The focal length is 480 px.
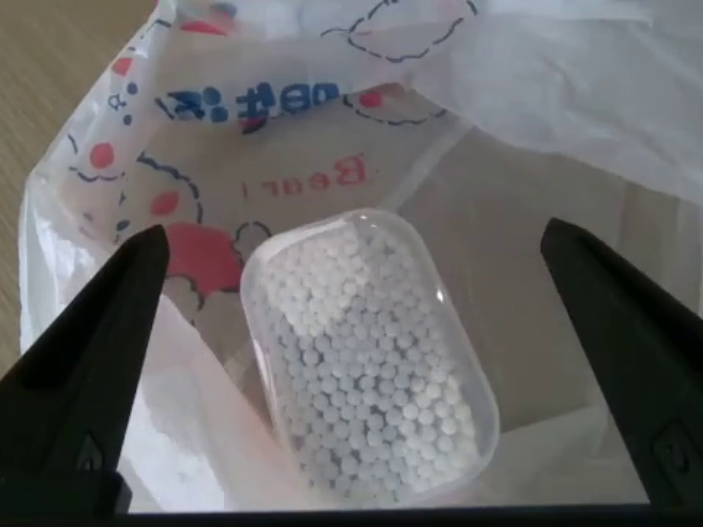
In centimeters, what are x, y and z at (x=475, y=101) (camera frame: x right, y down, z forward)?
(6.1, -8.1, 24.2)

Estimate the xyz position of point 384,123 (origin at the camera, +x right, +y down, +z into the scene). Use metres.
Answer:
(0.017, -0.076, 0.259)

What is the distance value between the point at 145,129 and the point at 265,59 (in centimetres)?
6.7

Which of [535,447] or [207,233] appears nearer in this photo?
[535,447]

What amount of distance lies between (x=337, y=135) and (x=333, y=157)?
13 mm

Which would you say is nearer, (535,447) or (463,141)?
(535,447)

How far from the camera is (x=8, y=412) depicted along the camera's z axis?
66 mm

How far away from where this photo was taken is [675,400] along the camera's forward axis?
80 mm

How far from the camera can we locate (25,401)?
0.07 metres

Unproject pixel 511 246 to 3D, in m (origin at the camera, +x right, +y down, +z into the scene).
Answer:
(0.076, -0.008, 0.232)

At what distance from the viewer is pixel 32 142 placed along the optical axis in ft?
0.88

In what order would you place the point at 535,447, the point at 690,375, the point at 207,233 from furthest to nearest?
the point at 207,233 > the point at 535,447 > the point at 690,375

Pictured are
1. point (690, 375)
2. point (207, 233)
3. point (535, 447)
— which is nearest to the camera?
point (690, 375)

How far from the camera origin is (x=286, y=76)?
24.2cm

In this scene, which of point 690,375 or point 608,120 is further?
point 608,120

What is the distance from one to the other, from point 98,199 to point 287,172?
9.4cm

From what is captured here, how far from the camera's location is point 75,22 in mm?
305

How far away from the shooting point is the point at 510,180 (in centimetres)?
22.8

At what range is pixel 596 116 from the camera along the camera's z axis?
0.21 metres

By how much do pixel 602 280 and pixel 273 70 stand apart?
0.19m

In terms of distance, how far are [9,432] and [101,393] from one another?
0.052ft

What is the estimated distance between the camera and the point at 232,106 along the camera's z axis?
0.781 ft

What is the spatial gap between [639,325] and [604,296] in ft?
0.03
